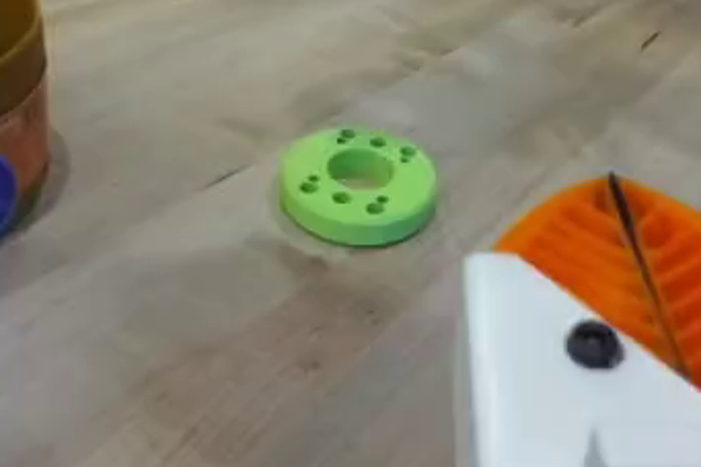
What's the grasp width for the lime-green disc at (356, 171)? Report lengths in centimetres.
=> Roughly 8.7 cm
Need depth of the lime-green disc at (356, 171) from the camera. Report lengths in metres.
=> Roughly 0.445 m
